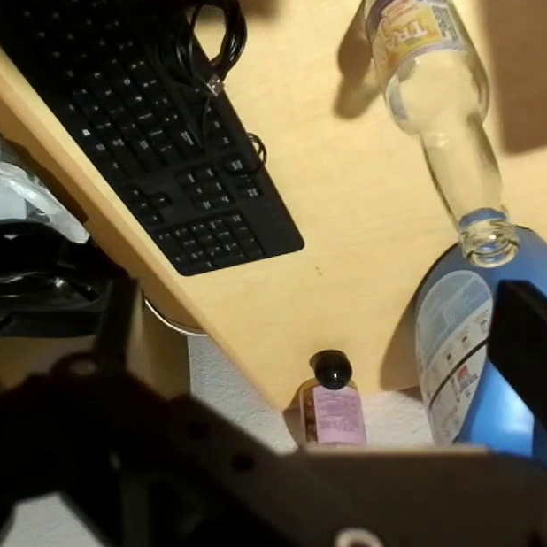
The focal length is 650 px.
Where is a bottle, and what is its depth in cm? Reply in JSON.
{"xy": [326, 395], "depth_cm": 84.7}
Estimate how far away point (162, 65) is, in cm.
49.9
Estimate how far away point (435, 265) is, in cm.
70.0
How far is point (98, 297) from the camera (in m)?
0.789
